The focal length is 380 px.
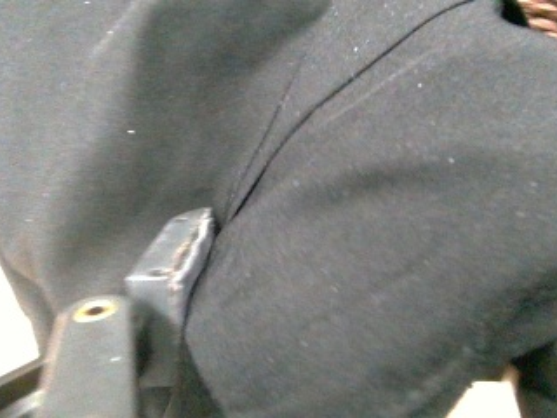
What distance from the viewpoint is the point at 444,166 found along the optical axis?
0.065 meters

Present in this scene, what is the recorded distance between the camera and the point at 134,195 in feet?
0.350

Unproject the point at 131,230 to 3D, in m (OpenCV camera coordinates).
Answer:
(-0.042, 0.006, 0.107)

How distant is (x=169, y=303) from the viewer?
0.245 feet

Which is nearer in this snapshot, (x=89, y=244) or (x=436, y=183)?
(x=436, y=183)

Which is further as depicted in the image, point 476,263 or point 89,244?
point 89,244

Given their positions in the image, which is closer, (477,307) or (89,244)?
(477,307)

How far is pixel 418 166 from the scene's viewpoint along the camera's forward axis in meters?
0.067

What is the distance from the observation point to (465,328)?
0.197 ft

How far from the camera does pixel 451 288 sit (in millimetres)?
61

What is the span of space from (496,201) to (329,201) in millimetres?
28

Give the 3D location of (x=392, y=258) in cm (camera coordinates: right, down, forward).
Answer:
(2.0, 0.9, 6.6)

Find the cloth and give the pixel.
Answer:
(434,216)

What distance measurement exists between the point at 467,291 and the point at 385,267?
0.013 metres

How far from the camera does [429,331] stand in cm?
6.1

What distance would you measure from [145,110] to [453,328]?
91mm

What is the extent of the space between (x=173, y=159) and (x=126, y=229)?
0.024 m

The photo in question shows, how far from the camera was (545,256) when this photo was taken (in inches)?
2.20
